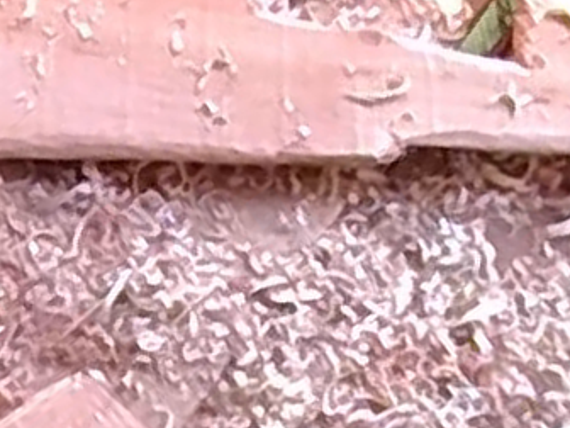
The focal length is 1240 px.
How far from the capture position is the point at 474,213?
0.64m

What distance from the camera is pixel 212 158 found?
0.61 metres

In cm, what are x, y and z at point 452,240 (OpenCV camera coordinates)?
(8.3, 1.3, 62.7)

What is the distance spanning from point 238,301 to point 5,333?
11.2 centimetres

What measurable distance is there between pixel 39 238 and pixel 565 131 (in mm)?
263

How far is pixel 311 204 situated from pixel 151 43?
0.373 feet

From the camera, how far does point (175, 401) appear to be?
577mm

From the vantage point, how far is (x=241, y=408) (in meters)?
0.58

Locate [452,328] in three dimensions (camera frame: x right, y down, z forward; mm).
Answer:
(80, 56, 608)

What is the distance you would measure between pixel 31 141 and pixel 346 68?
0.523 feet

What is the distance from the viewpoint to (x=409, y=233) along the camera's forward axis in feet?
2.05

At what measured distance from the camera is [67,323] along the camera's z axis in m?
0.58

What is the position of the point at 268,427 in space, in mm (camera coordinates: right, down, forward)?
(-8, 100, 579)

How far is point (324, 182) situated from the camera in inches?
24.82

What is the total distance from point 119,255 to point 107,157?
1.92 inches

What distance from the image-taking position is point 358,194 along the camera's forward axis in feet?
2.07

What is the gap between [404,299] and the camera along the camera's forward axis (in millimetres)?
611
